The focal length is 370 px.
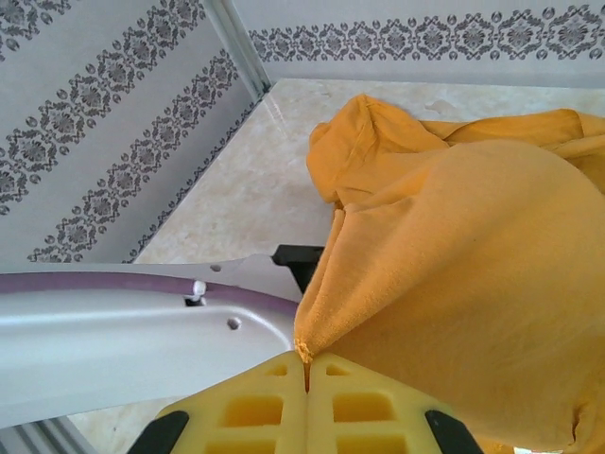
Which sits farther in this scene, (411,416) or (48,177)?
(48,177)

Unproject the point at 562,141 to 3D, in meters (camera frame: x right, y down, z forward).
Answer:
(0.317, -0.109, 0.447)

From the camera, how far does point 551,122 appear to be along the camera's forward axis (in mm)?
461

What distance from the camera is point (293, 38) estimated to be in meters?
0.700

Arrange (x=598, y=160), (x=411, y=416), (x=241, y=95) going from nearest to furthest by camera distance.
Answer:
(x=411, y=416) < (x=598, y=160) < (x=241, y=95)

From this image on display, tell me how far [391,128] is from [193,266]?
43.6 centimetres

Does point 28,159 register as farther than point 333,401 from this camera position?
Yes

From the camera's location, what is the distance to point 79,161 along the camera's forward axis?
586mm

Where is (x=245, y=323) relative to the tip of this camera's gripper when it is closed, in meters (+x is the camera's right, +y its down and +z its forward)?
(-0.027, 0.007, 0.078)

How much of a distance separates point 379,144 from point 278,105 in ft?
0.906

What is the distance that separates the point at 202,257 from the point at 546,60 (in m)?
0.567

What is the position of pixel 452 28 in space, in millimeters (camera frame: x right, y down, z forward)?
(218, -295, 537)

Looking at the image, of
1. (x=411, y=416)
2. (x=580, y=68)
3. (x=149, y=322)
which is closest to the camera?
(x=411, y=416)

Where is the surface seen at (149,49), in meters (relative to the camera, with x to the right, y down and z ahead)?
(-0.262, -0.311, 0.632)

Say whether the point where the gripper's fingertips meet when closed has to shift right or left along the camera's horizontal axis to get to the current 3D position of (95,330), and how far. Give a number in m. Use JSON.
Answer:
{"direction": "left", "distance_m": 0.078}

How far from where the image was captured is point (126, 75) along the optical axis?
61.0cm

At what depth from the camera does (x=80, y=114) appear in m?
0.570

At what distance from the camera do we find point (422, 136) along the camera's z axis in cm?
51.6

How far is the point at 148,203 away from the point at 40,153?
19.8cm

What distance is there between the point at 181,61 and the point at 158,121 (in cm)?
12.1

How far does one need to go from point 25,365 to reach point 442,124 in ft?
1.795

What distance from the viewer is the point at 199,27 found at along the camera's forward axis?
0.699 meters

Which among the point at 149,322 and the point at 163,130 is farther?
the point at 163,130

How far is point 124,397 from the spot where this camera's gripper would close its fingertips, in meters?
0.103

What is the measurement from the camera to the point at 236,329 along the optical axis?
0.169m

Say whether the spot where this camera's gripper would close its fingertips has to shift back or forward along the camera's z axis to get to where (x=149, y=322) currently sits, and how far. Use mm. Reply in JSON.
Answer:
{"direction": "forward", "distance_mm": 54}

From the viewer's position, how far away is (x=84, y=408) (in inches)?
5.82
